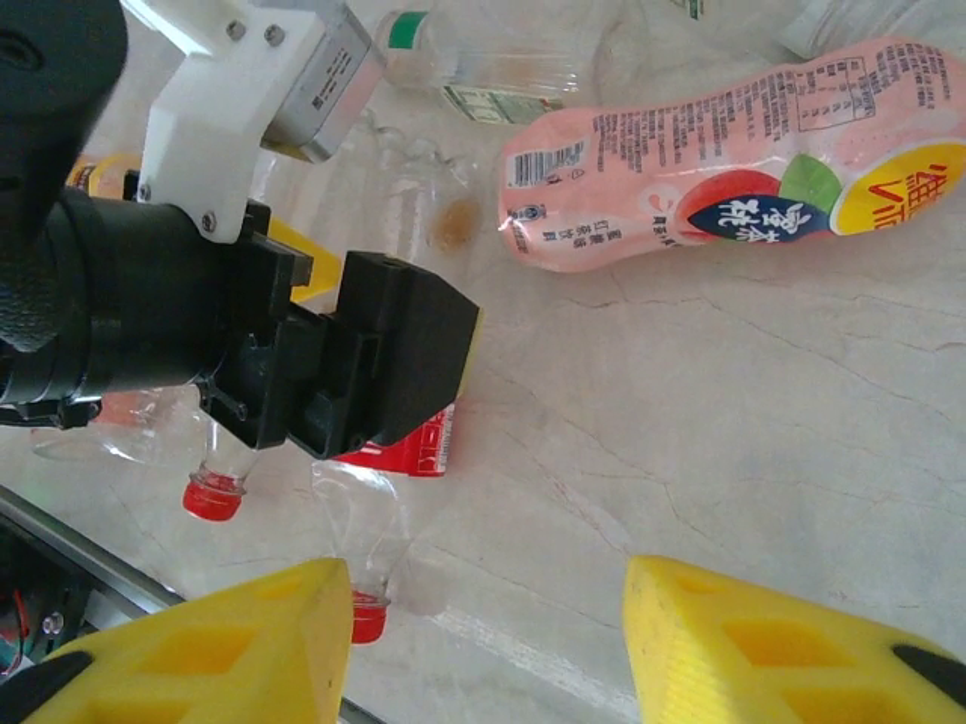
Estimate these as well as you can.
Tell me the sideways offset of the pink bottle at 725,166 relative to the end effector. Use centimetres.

Something like 9.0 centimetres to the right.

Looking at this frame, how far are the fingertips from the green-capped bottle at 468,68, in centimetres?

28.1 centimetres, roughly.

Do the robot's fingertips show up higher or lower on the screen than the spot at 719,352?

In the image, the robot's fingertips appear lower than the spot at 719,352.

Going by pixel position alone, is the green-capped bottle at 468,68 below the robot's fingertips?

No.

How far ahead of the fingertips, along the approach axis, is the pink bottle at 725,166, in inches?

Roughly 6.3 inches ahead of the tips.

